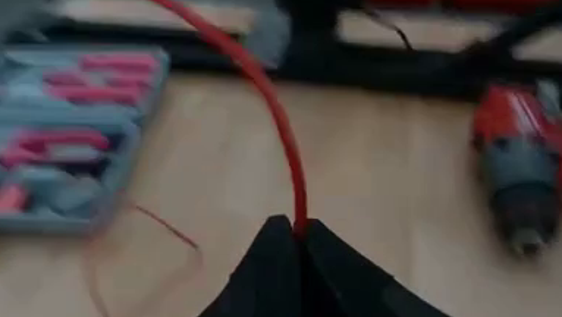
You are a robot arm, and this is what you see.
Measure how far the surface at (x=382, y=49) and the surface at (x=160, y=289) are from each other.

about 360 mm

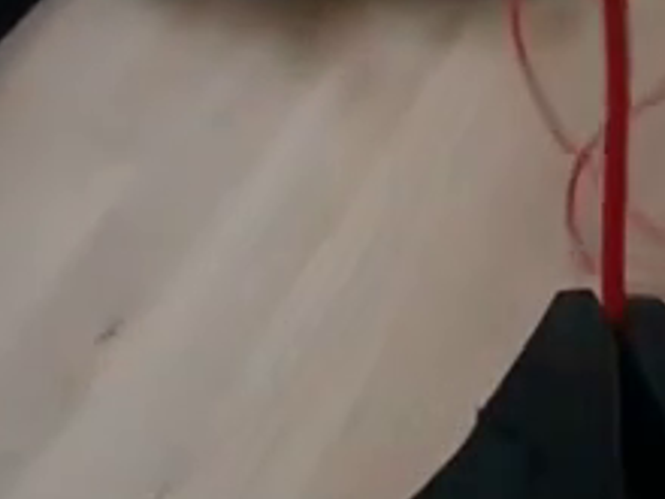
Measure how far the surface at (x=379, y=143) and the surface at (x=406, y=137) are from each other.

about 9 mm

